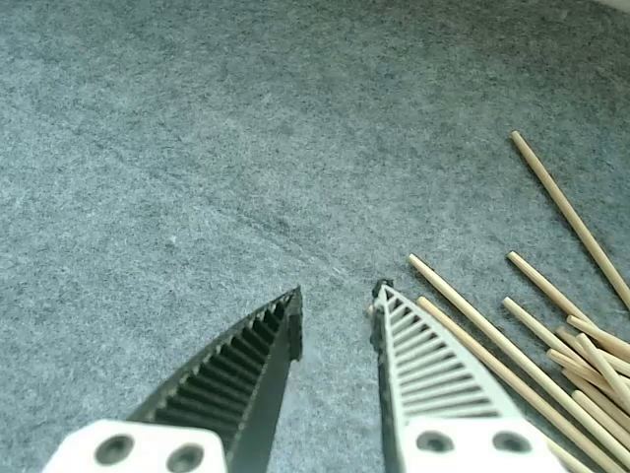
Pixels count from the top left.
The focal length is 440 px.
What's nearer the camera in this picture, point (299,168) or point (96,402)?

Point (96,402).

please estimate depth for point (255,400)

92 mm.

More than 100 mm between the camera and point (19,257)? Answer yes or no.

Yes.

